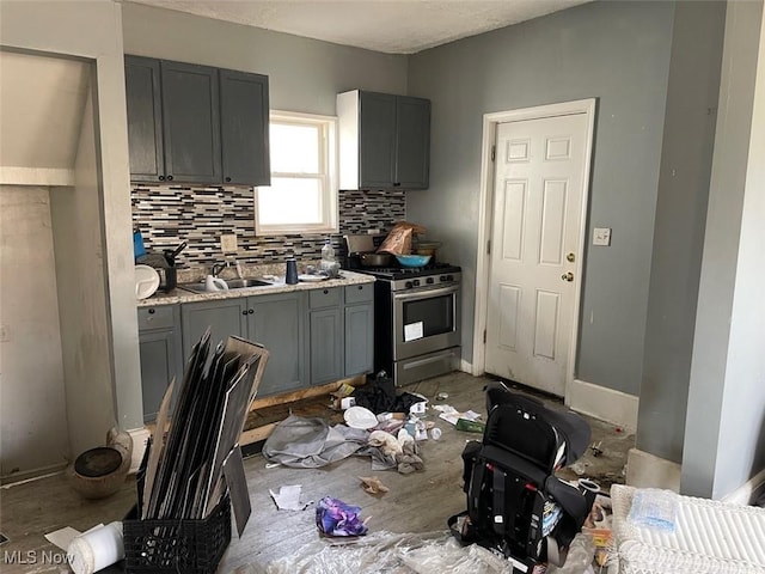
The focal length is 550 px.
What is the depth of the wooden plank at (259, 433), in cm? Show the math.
Endpoints: (241, 434), (279, 422)
Real span ≈ 24.7 cm
Span in pixels = sqrt((279 - 241)^2 + (434 - 422)^2) = 40 px
Distance = focal length * real span / span in pixels = 550 * 24.7 / 40 = 339.6 cm
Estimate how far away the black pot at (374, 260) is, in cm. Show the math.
Endpoints: (360, 260), (392, 260)
Real span ≈ 27.0 cm
Span in pixels = 392 - 360 = 32 px
Distance = focal length * real span / span in pixels = 550 * 27.0 / 32 = 464.1 cm
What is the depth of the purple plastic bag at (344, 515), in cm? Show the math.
Endpoints: (315, 520), (364, 520)
Real span ≈ 22.6 cm
Span in pixels = 364 - 315 = 49 px
Distance = focal length * real span / span in pixels = 550 * 22.6 / 49 = 253.7 cm
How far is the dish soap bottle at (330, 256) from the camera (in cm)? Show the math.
Endpoints: (330, 239), (330, 278)
Real span ≈ 30.9 cm
Span in pixels = 278 - 239 = 39 px
Distance = focal length * real span / span in pixels = 550 * 30.9 / 39 = 435.8 cm
